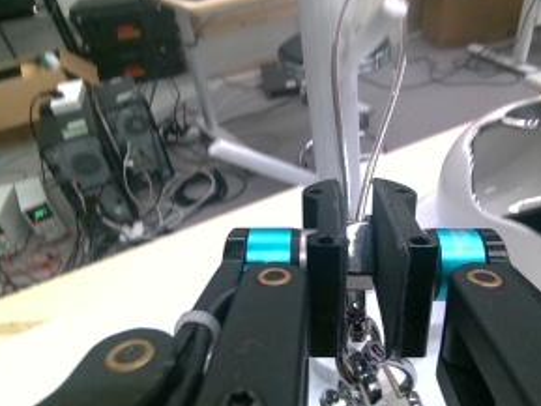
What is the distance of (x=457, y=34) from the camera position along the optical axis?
2453mm

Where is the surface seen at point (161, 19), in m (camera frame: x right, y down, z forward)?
(-0.631, -1.085, 2.514)

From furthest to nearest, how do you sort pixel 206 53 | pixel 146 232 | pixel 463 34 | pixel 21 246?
pixel 463 34 → pixel 206 53 → pixel 21 246 → pixel 146 232

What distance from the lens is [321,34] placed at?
5.94 inches

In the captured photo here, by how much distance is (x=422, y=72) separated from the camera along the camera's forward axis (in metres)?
2.286

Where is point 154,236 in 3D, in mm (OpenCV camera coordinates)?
(-387, 115, 1434)

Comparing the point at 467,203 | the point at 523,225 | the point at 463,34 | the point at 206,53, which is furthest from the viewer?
the point at 463,34

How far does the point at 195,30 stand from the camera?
1.627 meters

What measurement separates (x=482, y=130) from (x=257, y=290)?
0.229m

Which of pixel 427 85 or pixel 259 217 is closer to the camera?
pixel 259 217

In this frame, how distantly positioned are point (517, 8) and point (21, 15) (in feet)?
9.868

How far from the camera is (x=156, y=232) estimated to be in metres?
1.444

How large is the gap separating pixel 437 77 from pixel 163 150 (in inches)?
60.47

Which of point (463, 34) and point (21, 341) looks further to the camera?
point (463, 34)

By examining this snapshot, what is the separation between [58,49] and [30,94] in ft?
1.594

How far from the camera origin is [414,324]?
0.083m

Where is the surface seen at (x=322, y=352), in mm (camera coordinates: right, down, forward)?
(12, 33, 89)

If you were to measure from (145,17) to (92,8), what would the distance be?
0.275 m

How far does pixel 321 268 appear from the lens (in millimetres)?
84

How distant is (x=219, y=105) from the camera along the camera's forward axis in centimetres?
225.0

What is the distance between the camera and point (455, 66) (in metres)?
2.287

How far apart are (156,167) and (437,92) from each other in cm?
144.1
